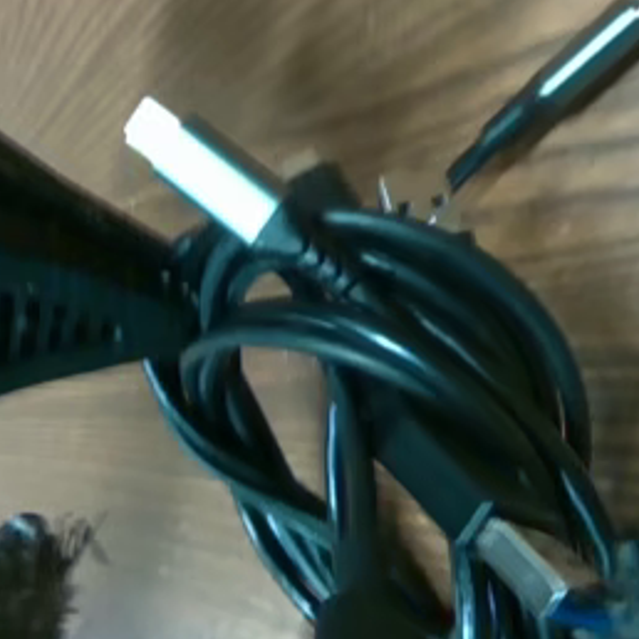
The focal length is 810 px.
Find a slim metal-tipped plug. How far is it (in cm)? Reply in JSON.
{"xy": [204, 164], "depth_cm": 13.0}
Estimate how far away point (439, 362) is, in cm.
12.6
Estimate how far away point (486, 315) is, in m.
0.13
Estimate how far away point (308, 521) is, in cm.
16.6
